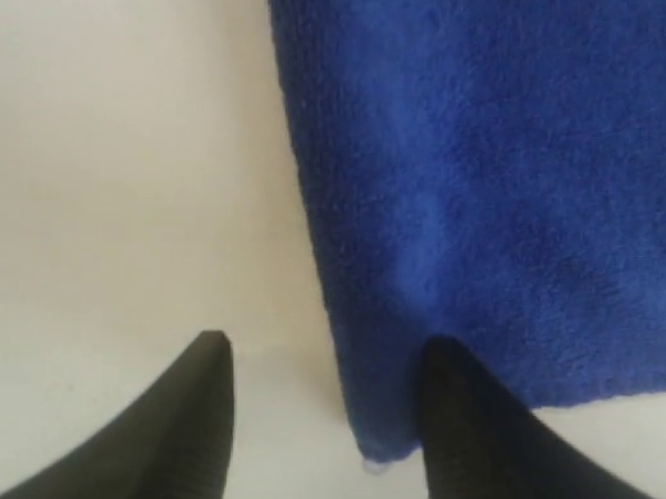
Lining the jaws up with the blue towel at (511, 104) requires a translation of 3.8 cm to the right and 4.8 cm up.
